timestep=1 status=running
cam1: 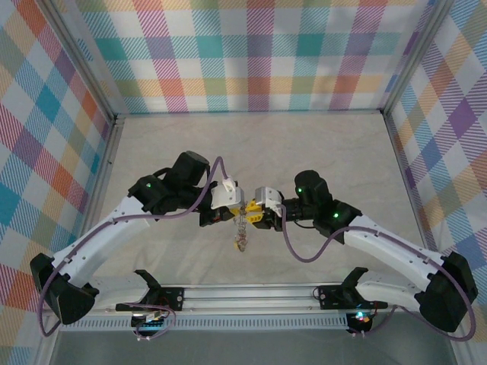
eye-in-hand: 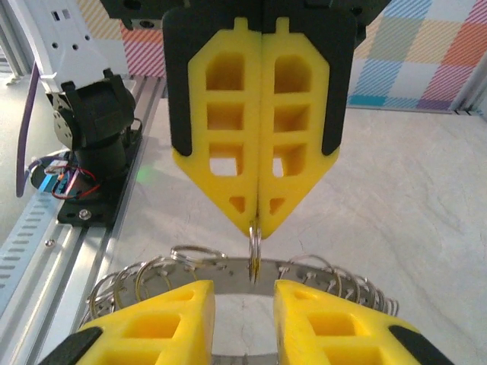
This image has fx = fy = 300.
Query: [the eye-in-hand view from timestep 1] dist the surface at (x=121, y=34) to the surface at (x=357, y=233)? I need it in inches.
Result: 22.7 in
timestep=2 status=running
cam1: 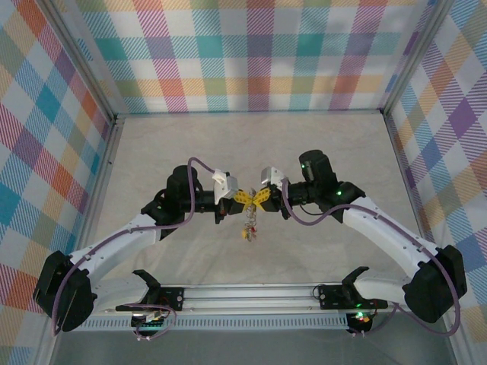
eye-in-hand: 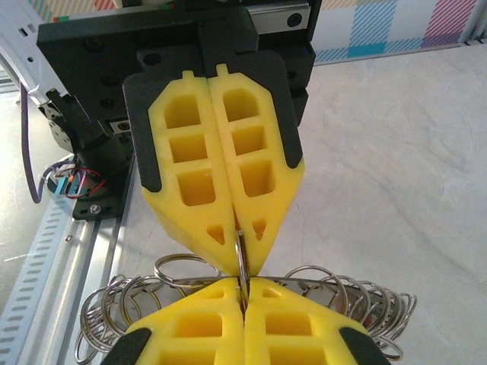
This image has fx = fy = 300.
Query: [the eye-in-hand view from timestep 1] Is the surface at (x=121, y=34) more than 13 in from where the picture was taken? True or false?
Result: True
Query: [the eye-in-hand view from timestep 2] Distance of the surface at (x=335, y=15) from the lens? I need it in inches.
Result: 24.8 in
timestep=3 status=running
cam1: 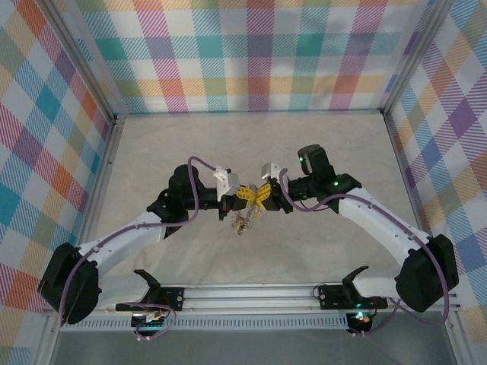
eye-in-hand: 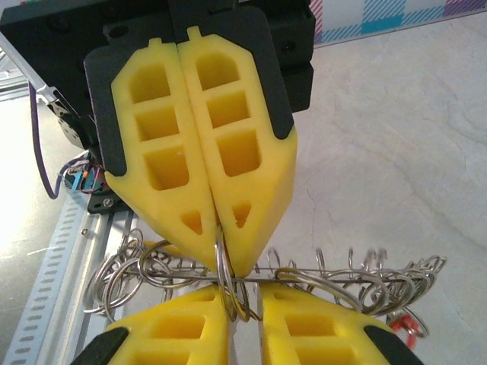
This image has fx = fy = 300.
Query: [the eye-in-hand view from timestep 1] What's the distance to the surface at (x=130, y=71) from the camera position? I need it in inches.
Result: 25.8 in
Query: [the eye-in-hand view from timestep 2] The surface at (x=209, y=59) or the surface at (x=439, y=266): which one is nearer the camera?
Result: The surface at (x=209, y=59)
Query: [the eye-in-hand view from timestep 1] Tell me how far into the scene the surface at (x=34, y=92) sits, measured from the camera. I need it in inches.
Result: 12.8 in
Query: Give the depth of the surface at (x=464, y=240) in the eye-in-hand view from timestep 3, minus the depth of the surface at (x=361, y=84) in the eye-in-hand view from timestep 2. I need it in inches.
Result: -10.0 in
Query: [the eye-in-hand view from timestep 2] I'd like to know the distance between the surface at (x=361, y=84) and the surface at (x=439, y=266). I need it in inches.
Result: 14.4 in
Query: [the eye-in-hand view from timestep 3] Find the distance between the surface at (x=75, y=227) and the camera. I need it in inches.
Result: 16.4 in
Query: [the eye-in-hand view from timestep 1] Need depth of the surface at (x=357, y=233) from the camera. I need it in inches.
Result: 15.9 in
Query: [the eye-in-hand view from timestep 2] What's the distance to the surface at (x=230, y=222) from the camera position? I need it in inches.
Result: 3.5 in
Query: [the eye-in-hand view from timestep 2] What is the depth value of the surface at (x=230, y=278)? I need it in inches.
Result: 3.5 in
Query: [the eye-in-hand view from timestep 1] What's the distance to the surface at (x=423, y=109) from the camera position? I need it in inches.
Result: 29.4 in
